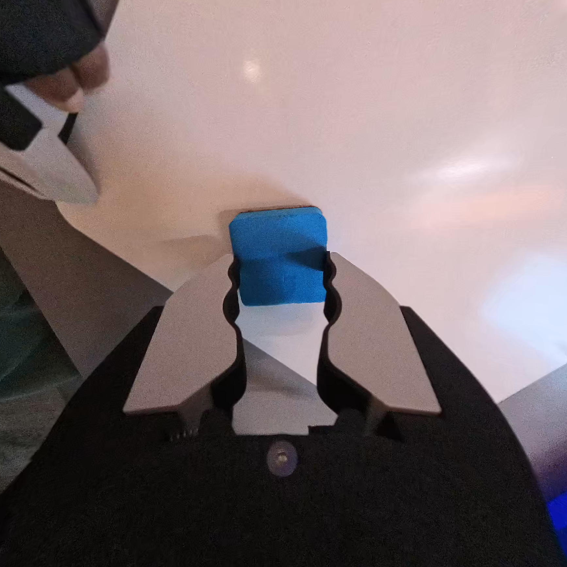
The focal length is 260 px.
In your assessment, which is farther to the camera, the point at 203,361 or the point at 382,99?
the point at 382,99

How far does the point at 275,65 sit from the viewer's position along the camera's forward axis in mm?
118

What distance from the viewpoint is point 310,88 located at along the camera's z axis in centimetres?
12.1

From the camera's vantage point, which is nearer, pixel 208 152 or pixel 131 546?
pixel 131 546

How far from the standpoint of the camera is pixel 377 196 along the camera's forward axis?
14.1 cm

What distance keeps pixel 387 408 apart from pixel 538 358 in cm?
19.1

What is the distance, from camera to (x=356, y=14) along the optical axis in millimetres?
109

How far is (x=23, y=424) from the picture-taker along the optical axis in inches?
55.75

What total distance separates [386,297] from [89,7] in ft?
0.455

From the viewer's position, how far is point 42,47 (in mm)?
78

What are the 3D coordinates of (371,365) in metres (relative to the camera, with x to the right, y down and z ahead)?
(0.024, 0.022, 0.073)

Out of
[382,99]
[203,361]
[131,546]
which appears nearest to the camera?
[131,546]

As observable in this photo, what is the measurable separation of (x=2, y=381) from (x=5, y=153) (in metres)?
0.262

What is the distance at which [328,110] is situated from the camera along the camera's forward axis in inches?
4.91

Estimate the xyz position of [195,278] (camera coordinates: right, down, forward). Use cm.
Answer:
(-3.6, -0.3, 10.7)

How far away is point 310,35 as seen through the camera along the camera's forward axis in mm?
113

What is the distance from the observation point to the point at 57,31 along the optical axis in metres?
0.077

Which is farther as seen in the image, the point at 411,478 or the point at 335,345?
the point at 335,345

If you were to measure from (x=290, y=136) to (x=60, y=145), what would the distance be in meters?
0.100

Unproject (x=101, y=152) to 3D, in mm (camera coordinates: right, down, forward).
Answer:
(-98, -71, 138)

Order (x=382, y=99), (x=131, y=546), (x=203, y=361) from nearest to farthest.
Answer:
(x=131, y=546), (x=203, y=361), (x=382, y=99)

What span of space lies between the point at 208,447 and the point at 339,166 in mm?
132

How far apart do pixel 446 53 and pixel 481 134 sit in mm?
40
